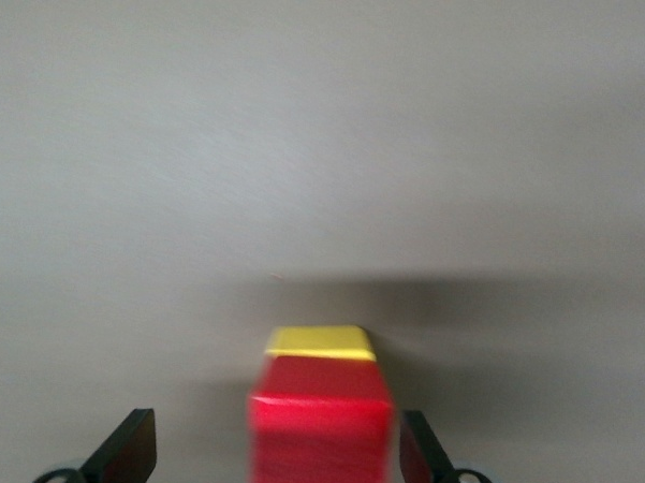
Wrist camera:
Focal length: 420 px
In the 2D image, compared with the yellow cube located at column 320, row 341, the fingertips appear lower.
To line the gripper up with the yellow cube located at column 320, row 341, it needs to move 0.02 m right.
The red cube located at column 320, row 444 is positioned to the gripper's right.
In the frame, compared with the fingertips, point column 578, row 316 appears higher.
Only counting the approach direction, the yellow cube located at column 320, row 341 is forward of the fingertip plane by 0.05 m.
